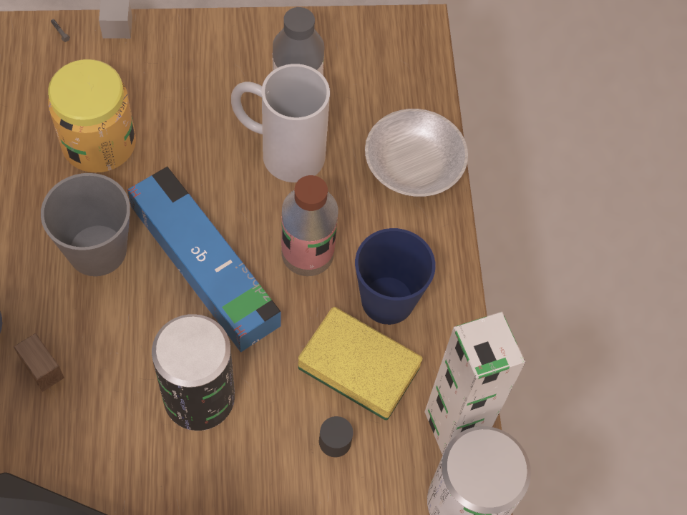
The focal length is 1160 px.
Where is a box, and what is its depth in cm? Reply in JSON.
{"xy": [205, 259], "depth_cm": 110.2}
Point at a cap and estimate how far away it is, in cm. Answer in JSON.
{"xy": [335, 436], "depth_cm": 103.8}
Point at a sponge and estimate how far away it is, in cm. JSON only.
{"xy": [359, 363], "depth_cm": 107.3}
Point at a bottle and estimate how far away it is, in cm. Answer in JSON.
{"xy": [308, 227], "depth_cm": 105.8}
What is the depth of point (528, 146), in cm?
210.5
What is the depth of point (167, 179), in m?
1.140
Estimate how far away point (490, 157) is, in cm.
208.9
